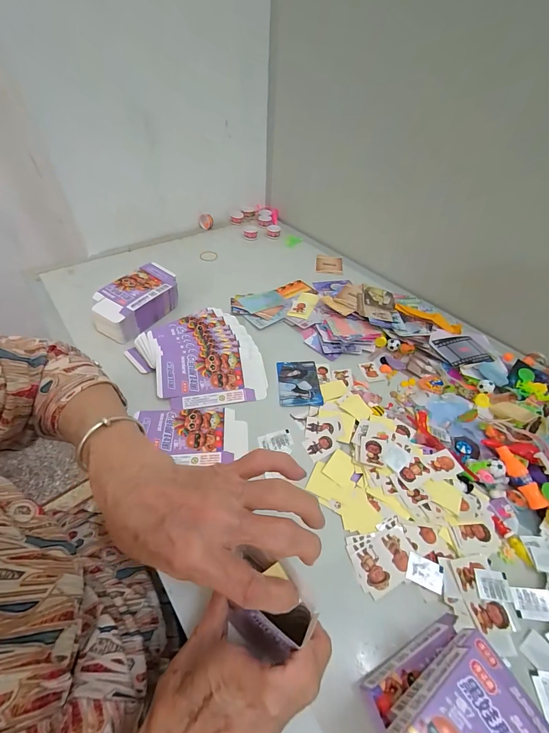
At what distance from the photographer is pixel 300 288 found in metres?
0.63

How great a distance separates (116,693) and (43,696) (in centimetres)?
8.1

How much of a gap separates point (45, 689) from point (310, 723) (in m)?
0.19

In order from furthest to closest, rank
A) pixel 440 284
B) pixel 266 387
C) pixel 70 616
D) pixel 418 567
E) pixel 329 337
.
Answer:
pixel 440 284 > pixel 329 337 > pixel 266 387 > pixel 418 567 > pixel 70 616

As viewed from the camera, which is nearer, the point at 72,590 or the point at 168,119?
the point at 72,590

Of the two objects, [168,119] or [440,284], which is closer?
[168,119]

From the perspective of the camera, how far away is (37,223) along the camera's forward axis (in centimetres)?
75.2

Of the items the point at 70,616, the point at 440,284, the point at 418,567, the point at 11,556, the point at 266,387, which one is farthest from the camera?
the point at 440,284

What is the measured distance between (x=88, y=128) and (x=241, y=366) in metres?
0.54

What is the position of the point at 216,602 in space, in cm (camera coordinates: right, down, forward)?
(-4.7, 19.3, 24.4)

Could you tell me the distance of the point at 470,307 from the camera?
58.8 centimetres

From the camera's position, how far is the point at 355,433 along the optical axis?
390mm

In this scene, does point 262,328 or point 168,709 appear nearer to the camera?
point 168,709

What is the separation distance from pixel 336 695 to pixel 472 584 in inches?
6.25

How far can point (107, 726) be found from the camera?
9.05 inches

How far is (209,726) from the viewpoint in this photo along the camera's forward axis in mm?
184

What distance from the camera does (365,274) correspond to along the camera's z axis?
2.218 feet

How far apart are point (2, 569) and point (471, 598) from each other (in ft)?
1.24

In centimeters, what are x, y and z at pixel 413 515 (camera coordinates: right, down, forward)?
(15.0, 16.1, 32.1)

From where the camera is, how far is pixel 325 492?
343 millimetres

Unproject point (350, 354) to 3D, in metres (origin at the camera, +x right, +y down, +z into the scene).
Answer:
(0.128, -0.021, 0.500)

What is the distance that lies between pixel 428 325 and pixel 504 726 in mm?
474

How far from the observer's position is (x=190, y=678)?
199 millimetres
